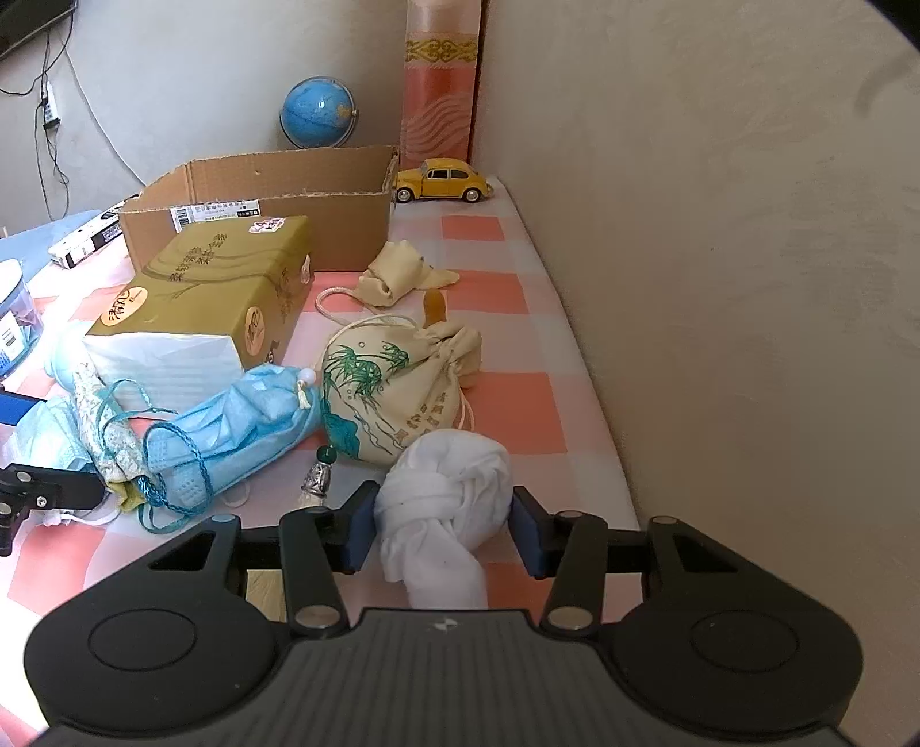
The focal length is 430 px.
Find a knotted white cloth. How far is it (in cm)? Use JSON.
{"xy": [449, 489], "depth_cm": 12.5}
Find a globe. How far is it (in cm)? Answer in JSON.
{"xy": [316, 115], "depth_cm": 87.9}
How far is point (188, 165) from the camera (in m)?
0.337
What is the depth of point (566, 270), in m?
0.296
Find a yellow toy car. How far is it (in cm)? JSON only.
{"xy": [443, 181], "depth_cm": 42.0}
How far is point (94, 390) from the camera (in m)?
0.150
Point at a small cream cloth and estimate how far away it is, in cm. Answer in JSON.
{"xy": [397, 276], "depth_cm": 26.3}
